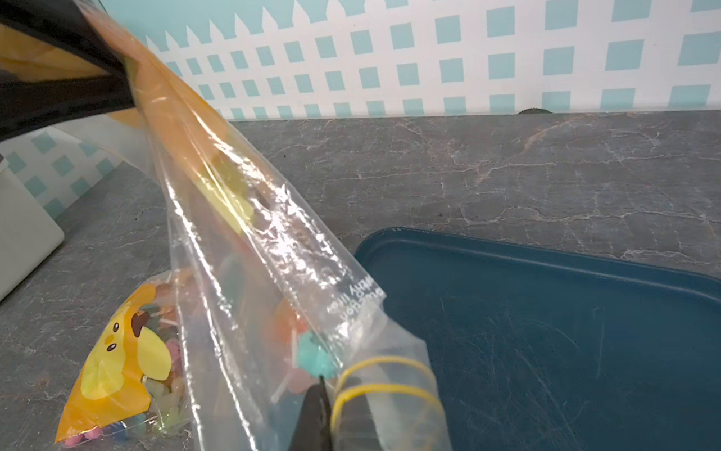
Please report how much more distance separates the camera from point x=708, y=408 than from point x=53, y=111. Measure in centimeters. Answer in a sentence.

Point x=708, y=408 is farther by 11.2cm.

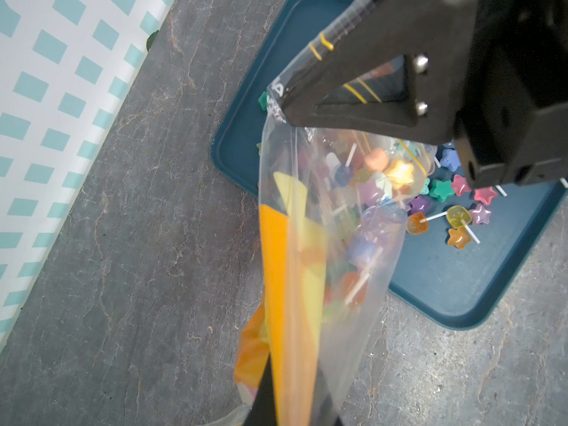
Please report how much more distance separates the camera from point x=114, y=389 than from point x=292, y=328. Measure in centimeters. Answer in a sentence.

Point x=114, y=389 is farther by 29.8cm.

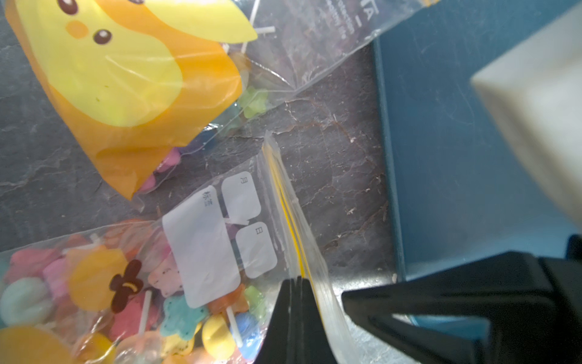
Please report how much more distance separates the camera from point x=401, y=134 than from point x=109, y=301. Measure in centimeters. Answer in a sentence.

Point x=401, y=134 is farther by 4.5cm.

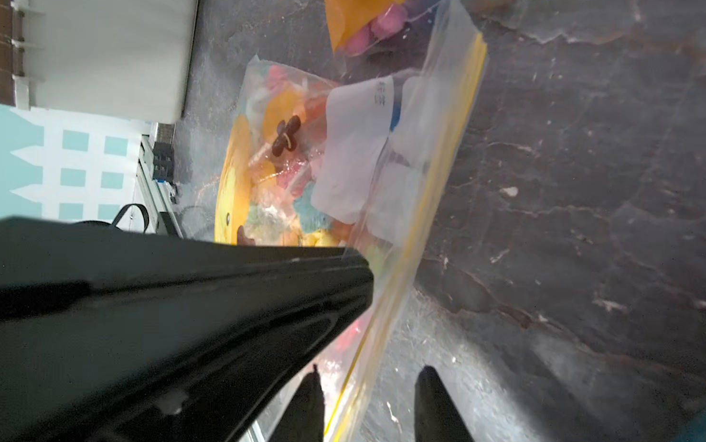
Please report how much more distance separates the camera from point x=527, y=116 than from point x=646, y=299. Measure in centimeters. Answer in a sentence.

Point x=527, y=116 is farther by 2.2cm.

